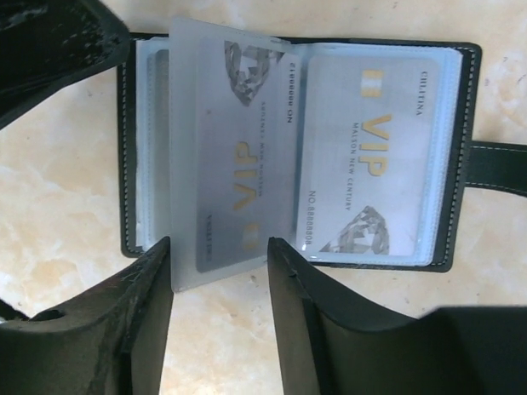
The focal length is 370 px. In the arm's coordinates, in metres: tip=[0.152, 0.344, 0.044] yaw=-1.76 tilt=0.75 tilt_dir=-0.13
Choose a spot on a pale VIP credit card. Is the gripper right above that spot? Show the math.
Pale VIP credit card: pixel (371, 93)
Going straight down, the gripper lands at: (222, 243)
Offset right in the image ≈ 0.061 m
Offset up in the image ≈ 0.062 m
Image right, in the arm's axes = (cos(yaw), sin(yaw)) = (cos(-1.76), sin(-1.76)) = (-0.188, -0.982)
Image up, in the arm's axes = (-sin(yaw), cos(yaw)) = (0.982, -0.188)
Move = offset right · image right + offset up · image up = 0.061 · (-0.188, -0.982) + 0.062 · (0.982, -0.188) = (0.049, -0.072) m
Goal = tip + move = (0.152, 0.344) + (0.049, -0.072) = (0.201, 0.272) m
Length of the move = √(0.049² + (-0.072)²) = 0.087 m
Lined up (within 0.02 m)? 0.087 ≥ 0.02, so no
